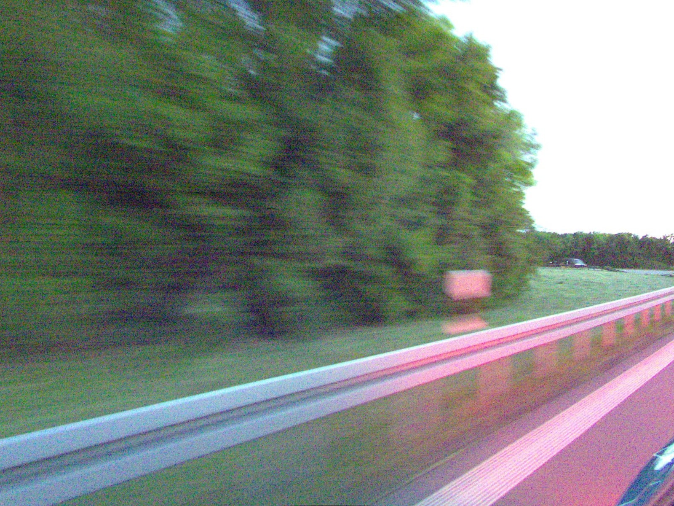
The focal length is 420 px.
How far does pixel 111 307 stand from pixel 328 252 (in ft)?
13.9

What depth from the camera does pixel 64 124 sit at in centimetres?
561

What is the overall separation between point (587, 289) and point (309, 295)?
21359 millimetres

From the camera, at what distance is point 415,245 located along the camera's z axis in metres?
10.8

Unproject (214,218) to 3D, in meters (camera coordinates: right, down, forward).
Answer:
(-2.06, -0.56, 7.03)

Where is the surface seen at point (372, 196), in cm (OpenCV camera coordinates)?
(76, -116, 892)

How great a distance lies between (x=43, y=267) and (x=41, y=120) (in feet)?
6.82

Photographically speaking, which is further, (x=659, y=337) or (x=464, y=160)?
(x=464, y=160)

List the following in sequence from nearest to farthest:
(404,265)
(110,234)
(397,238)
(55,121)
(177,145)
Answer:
1. (55,121)
2. (110,234)
3. (177,145)
4. (404,265)
5. (397,238)

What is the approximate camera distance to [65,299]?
5.95m

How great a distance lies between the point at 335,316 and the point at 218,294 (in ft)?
8.85

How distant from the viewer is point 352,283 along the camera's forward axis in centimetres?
949

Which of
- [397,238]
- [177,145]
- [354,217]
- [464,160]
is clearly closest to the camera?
[177,145]

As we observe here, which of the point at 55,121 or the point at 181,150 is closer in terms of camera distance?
the point at 55,121

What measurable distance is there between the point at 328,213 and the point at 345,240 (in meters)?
0.79

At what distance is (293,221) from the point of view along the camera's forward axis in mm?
8014

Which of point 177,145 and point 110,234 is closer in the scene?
point 110,234

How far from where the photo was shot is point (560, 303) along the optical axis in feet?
53.4

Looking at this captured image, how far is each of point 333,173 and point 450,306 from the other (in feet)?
20.8

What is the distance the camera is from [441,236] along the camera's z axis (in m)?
15.0

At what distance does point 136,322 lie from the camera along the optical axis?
7.03 metres

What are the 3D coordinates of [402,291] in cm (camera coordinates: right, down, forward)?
(157, 87, 997)

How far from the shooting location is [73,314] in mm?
5928
